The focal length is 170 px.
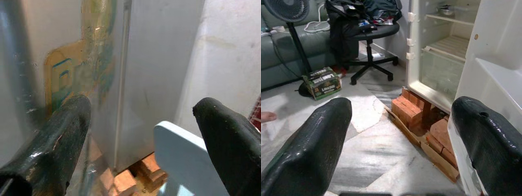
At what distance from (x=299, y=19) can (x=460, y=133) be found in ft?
4.406

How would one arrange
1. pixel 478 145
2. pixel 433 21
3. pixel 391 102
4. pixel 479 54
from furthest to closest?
pixel 391 102
pixel 433 21
pixel 479 54
pixel 478 145

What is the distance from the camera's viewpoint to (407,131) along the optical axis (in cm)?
100.3

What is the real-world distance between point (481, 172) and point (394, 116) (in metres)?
1.025

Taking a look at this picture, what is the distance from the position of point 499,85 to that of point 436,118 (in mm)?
768

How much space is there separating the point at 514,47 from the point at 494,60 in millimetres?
53

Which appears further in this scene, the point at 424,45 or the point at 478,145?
the point at 424,45

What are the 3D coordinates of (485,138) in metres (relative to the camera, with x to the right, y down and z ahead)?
(0.038, 0.017, 0.068)

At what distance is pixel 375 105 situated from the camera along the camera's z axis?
1262 millimetres

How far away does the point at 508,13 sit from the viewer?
0.401 metres

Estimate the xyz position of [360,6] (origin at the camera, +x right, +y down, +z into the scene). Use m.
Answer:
(-0.232, -0.671, 1.204)

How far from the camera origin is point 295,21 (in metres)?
1.103

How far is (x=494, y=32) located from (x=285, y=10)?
1188 mm

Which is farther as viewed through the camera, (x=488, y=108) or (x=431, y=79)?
(x=431, y=79)

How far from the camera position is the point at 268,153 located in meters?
0.967

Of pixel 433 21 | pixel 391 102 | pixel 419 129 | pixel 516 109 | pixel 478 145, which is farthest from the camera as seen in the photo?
pixel 391 102

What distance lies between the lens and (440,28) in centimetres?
94.8

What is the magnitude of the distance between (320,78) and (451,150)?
1.067 metres

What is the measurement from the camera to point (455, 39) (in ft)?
3.157

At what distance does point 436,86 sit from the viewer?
0.975m

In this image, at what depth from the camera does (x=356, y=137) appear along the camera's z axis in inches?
40.56

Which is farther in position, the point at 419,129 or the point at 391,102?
the point at 391,102

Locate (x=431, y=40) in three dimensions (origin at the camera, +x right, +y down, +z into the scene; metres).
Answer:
(0.229, -0.332, 0.955)
